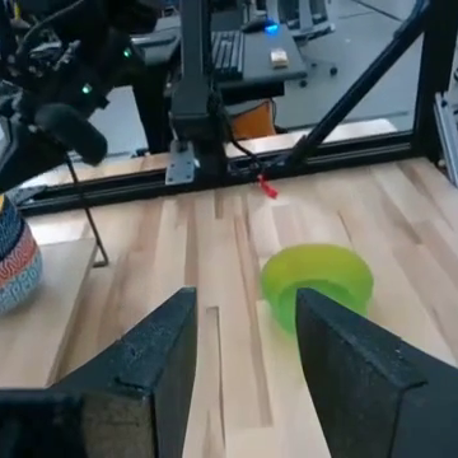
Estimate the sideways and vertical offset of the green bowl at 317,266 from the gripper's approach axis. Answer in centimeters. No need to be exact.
11 right, then 15 down
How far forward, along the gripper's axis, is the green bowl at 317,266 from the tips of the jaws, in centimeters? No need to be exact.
35
